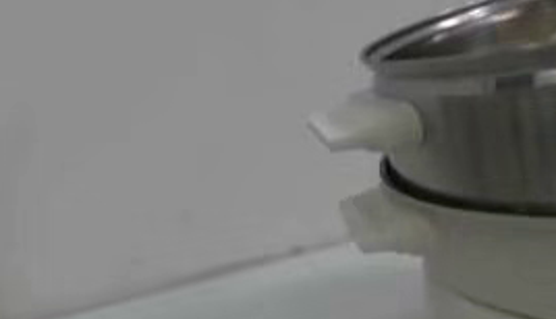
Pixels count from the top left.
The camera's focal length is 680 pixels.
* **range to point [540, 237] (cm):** 32
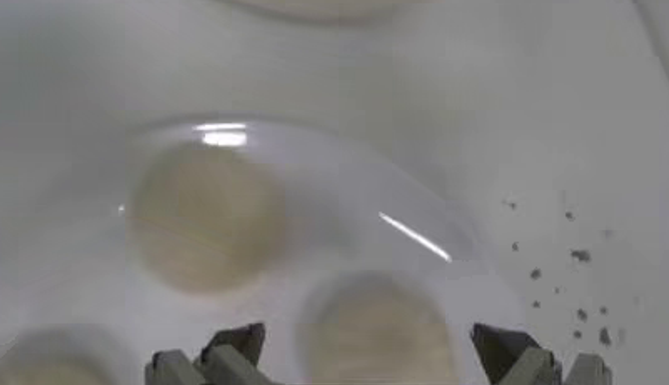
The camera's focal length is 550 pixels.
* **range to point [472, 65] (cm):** 41
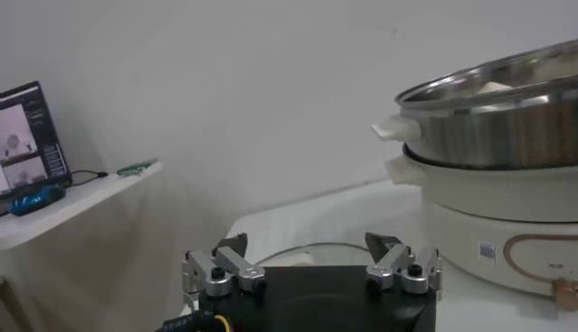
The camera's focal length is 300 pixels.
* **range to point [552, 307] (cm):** 29
